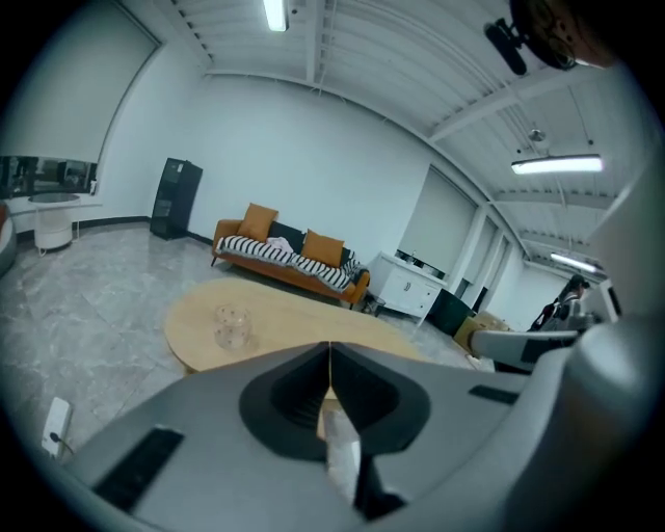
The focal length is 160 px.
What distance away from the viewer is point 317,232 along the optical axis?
2120mm

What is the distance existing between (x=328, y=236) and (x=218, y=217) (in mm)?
1593

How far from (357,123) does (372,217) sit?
142.2 cm

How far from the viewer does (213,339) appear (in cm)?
32.9

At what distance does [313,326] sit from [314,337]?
0.198 ft

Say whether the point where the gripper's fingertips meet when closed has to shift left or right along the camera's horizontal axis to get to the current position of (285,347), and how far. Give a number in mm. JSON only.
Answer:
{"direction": "left", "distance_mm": 141}

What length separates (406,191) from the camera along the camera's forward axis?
2113mm

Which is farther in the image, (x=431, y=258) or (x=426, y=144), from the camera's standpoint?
(x=431, y=258)

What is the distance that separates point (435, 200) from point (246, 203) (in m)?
3.031

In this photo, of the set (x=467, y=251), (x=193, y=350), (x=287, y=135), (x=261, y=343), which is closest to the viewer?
(x=193, y=350)

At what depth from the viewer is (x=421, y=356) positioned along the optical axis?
2.019 feet

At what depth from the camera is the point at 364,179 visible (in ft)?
6.565

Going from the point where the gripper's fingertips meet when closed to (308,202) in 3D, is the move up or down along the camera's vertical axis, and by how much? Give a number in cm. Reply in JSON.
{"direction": "up", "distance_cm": 91.3}

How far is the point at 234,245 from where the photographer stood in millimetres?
1414

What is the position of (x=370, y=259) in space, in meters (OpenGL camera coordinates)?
(0.600, 0.105, -2.318)

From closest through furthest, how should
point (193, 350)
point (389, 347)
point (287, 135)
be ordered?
point (193, 350) → point (389, 347) → point (287, 135)

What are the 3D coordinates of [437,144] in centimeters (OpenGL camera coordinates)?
(165.1, 187.0, -177.2)

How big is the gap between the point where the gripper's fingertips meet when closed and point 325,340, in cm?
46.3

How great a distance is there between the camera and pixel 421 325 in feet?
7.315

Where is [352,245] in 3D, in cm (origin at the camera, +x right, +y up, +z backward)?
(31.9, 29.5, -222.9)

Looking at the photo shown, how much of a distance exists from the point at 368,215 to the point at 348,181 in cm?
55.2

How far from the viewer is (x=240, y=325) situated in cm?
33.5

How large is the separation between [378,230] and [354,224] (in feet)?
1.225

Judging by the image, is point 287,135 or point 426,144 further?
point 426,144

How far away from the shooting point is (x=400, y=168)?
6.591 ft

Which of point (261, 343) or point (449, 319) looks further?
point (449, 319)

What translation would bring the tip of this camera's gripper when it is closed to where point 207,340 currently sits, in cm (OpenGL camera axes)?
(-32.0, -13.5, -20.5)
